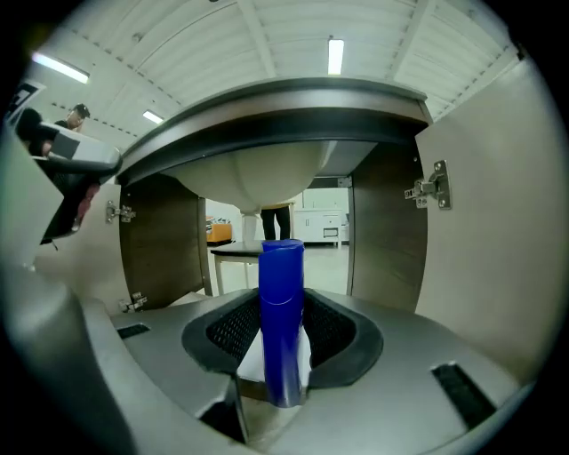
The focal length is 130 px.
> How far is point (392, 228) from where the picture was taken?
Roughly 0.263 meters from the viewpoint.
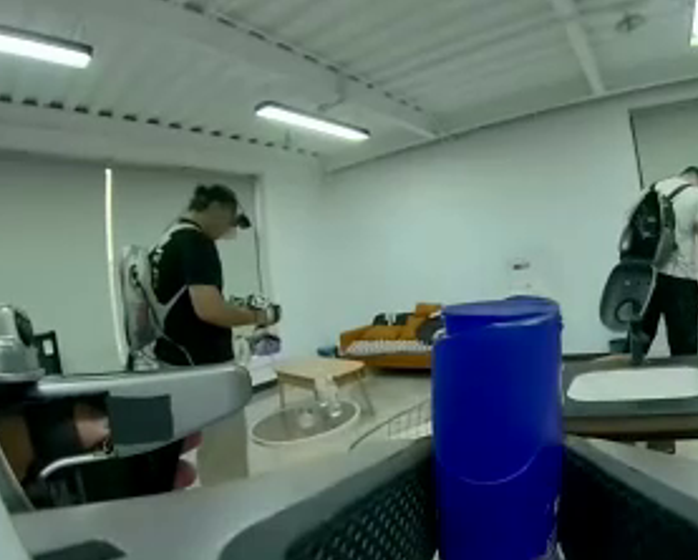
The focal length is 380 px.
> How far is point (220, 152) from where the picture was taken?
Roughly 4.546 meters from the viewpoint.
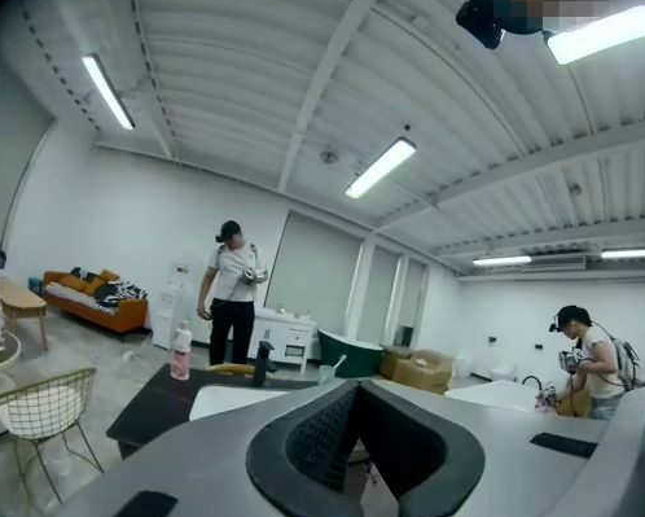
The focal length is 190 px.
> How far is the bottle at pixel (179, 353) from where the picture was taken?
Roughly 0.579 meters from the viewpoint.
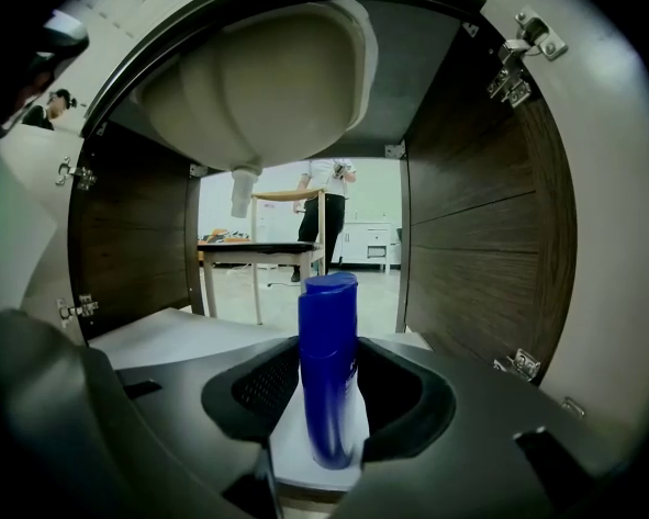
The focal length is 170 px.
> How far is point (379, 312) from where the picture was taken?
Roughly 1.040 meters from the viewpoint.
